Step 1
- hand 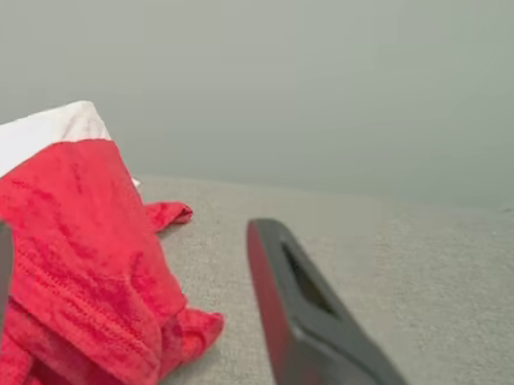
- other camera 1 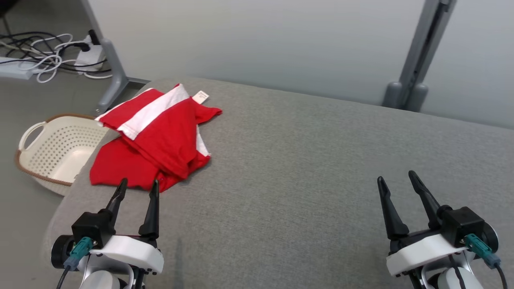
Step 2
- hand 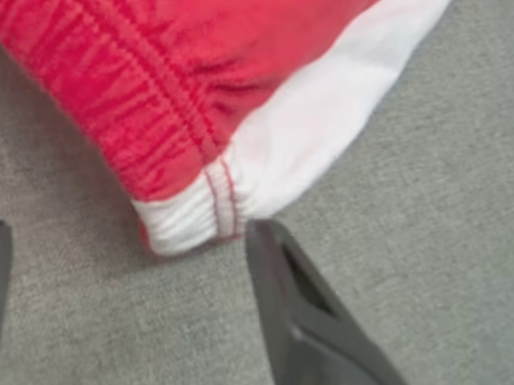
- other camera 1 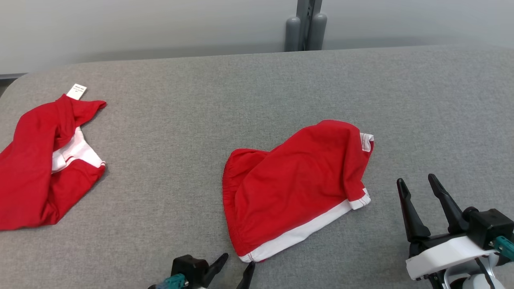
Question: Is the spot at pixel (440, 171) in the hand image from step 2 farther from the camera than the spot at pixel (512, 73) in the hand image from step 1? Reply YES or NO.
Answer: NO.

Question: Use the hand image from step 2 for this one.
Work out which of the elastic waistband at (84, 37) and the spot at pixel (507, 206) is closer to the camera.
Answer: elastic waistband at (84, 37)

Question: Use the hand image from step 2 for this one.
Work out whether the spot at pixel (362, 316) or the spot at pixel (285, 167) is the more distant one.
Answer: spot at pixel (362, 316)

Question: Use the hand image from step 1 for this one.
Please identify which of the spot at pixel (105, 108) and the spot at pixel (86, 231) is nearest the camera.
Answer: spot at pixel (86, 231)

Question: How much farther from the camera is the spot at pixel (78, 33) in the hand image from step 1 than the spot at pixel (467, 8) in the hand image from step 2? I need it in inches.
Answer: 19.0

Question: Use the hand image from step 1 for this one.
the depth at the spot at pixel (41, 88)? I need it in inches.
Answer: 29.8

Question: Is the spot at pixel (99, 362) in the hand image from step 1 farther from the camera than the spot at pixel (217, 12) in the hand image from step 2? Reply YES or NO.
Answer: YES.

